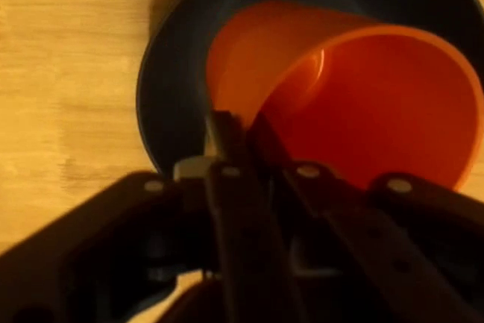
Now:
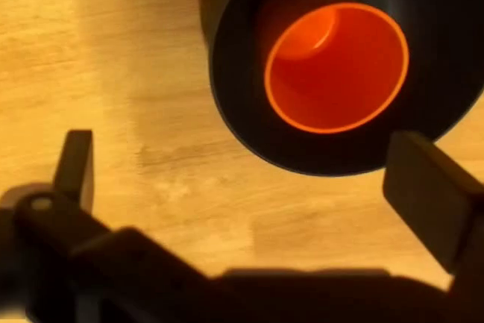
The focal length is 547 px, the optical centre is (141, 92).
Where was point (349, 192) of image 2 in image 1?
hidden
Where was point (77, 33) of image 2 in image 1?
[6, 23]
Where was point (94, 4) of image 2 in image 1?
out of view
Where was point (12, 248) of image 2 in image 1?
on the gripper
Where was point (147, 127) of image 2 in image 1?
[77, 138]
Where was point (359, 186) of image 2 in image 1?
hidden
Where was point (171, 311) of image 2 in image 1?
on the gripper
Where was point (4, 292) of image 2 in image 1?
on the gripper
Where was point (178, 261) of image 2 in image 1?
on the gripper
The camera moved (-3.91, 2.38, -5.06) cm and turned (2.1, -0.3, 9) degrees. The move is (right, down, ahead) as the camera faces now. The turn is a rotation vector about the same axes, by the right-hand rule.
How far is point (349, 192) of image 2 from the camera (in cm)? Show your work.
Same point in image 1: hidden, so can't triangulate
Estimated depth ≈ 44.4 cm
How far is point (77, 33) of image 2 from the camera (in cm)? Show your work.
Same point in image 1: (6, 23)
Lens distortion: small
Without the rotation = (6, 23) rotated by (-2.1, 0.3, -9) degrees = (2, 65)
Shift in x = 2 - 77 = -75 px
Pixels from centre = 2 - 141 = -139 px
Depth = (focal length · move right - pixels from centre · move ahead) / shift = (547 · (-3.91) - (-139) · (-5.06)) / (-75) = (-2138.77 - 703.34) / (-75) = -2842.11 / (-75) = 37.9 cm
